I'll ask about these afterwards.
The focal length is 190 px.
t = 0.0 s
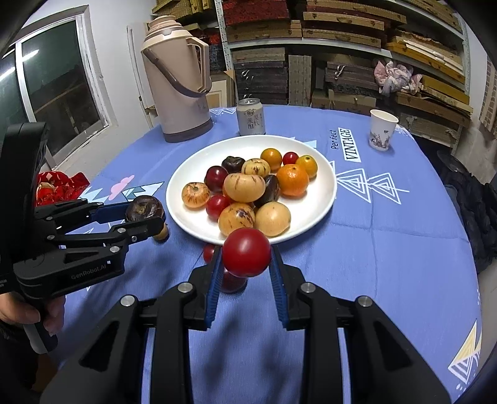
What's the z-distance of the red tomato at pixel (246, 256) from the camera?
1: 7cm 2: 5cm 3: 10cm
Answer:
3
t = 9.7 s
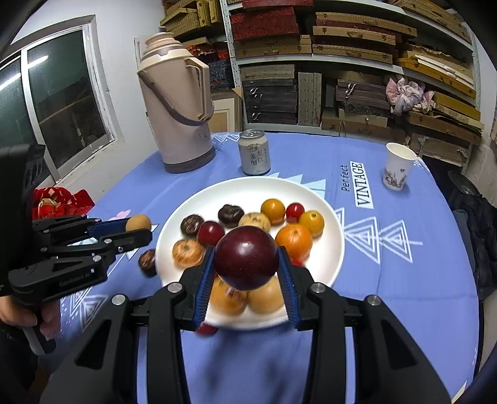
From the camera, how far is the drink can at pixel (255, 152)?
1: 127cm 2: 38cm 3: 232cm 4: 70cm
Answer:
2
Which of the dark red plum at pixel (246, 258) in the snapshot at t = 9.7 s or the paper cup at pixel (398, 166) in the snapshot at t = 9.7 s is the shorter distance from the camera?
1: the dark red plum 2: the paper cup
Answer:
1
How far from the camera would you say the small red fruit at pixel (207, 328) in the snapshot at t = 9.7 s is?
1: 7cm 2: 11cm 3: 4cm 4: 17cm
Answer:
4
